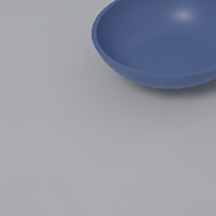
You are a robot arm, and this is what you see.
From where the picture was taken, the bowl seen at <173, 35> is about thirty-two centimetres away.
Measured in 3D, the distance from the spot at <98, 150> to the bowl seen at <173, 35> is eleven centimetres.
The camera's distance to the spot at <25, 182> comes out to twenty-four centimetres.
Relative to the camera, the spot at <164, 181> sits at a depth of twenty-four centimetres.
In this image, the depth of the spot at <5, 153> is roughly twenty-six centimetres.
